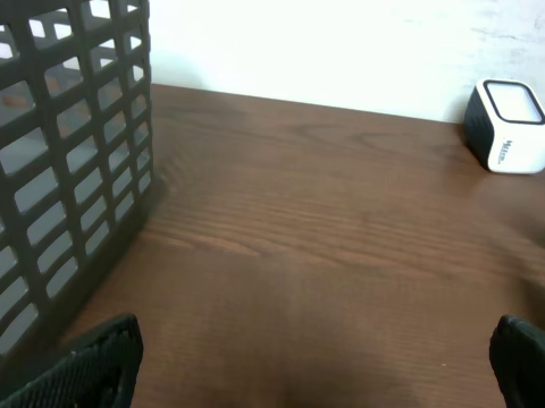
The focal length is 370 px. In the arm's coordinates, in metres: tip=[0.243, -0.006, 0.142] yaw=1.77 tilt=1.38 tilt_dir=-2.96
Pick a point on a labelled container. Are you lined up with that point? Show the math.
Labelled container: at (50, 107)
Going straight down, the gripper lands: below the image
Offset right in the image ≈ -0.130 m
Offset up in the image ≈ 0.116 m
Image right, in the arm's axes = (cos(yaw), sin(yaw)) = (cos(1.77), sin(1.77)) = (-0.198, 0.980)
Image up, in the arm's axes = (-sin(yaw), cos(yaw)) = (-0.980, -0.198)
Move = offset right × image right + offset up × image up = -0.130 × (-0.198, 0.980) + 0.116 × (-0.980, -0.198) = (-0.088, -0.150) m
Target = tip + move = (0.243, -0.006) + (-0.088, -0.150) = (0.155, -0.156) m
Length of the move = √((-0.088)² + (-0.150)²) = 0.174 m
Lined up (within 0.02 m)? 0.174 ≥ 0.02, so no
